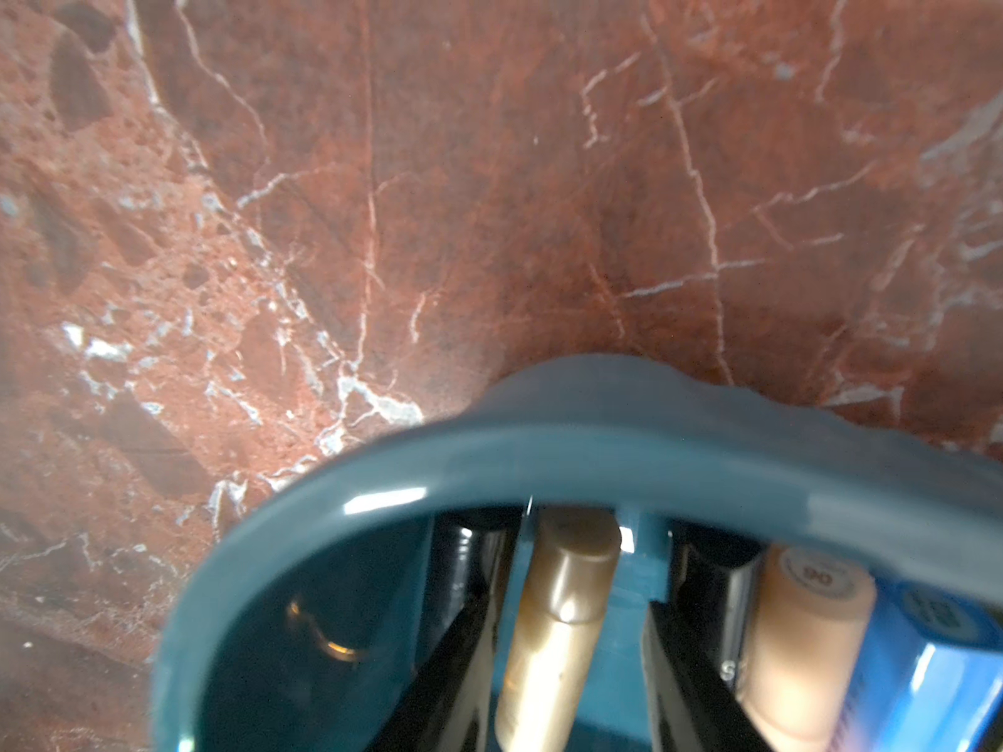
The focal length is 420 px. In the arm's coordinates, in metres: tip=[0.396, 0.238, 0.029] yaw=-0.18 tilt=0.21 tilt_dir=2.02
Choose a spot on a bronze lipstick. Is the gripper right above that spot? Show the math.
Bronze lipstick: at (565, 600)
Going straight down, the gripper lands at: (568, 618)
Error right in the image ≈ -0.001 m
Error up in the image ≈ 0.006 m
Image right, in the arm's axes = (cos(yaw), sin(yaw)) = (cos(-0.18), sin(-0.18)) = (0.984, -0.179)
Image up, in the arm's axes = (-sin(yaw), cos(yaw)) = (0.179, 0.984)
Move = error right × image right + error up × image up = -0.001 × (0.984, -0.179) + 0.006 × (0.179, 0.984) = (0.000, 0.006) m
Target = tip + move = (0.396, 0.238) + (0.000, 0.006) = (0.396, 0.244) m
Distance to move = √(0.000² + 0.006²) = 0.006 m
Lined up (within 0.02 m)? 0.006 < 0.02, so yes
